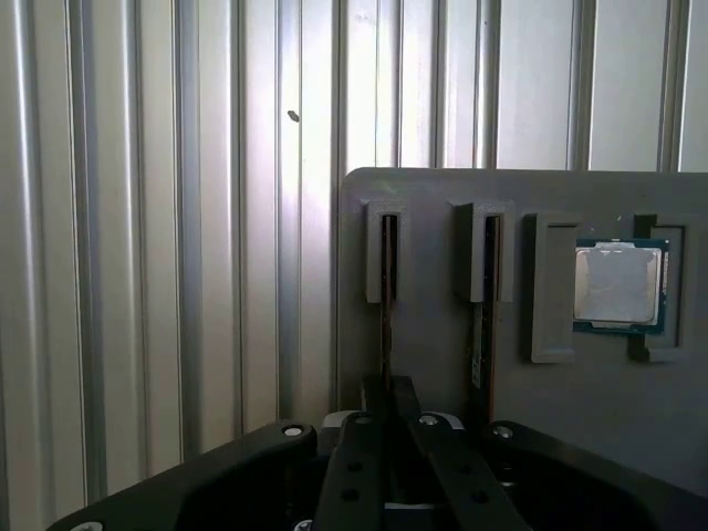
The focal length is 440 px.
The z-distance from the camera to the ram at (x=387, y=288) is 15 centimetres.
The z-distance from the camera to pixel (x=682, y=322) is 17 centimetres.
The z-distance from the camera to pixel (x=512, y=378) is 18 centimetres.
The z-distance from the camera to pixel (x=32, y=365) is 18 centimetres.
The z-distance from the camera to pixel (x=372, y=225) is 15 centimetres.
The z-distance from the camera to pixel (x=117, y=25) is 17 centimetres.
